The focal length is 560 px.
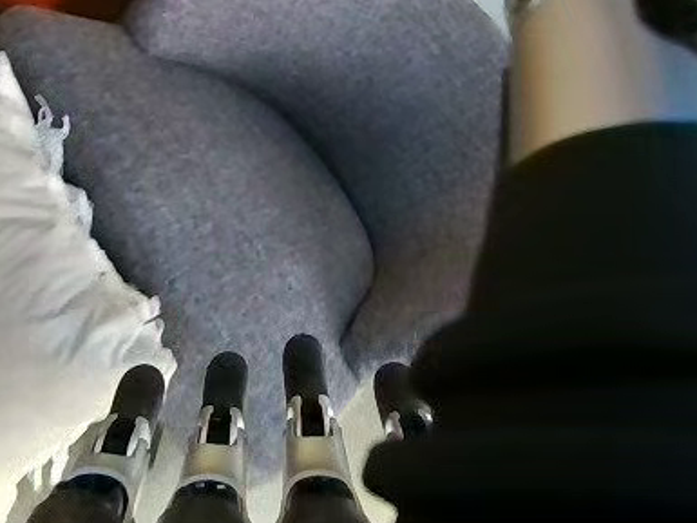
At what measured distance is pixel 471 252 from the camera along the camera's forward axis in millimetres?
826

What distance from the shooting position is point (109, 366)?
481 mm

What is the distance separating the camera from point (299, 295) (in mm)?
716

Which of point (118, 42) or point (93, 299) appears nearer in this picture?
point (93, 299)

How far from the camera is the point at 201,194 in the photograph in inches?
26.05

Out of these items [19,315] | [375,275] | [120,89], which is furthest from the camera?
[375,275]

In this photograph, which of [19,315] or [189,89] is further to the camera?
[189,89]

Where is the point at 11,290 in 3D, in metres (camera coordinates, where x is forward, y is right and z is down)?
(0.476, -0.309, 0.028)

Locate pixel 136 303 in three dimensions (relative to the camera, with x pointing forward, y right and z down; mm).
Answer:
(530, -209, 42)

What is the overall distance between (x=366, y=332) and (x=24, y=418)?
42.5 centimetres

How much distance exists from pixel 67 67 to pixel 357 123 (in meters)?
0.586

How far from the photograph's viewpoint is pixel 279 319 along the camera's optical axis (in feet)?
2.170

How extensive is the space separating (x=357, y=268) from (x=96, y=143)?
474mm

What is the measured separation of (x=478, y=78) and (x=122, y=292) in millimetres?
788

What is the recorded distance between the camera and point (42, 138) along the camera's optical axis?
1.885 feet

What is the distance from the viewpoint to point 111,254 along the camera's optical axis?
0.600 m

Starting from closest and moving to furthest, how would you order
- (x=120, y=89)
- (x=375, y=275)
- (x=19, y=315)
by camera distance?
(x=19, y=315)
(x=120, y=89)
(x=375, y=275)

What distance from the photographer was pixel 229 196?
2.306 feet

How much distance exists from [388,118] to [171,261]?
0.612 metres

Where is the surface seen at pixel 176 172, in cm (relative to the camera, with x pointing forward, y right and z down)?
(64.8, -20.8, -10.8)

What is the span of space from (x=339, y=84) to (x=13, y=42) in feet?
1.959

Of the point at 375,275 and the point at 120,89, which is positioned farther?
the point at 375,275

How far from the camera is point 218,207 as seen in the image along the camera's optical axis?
67.4cm
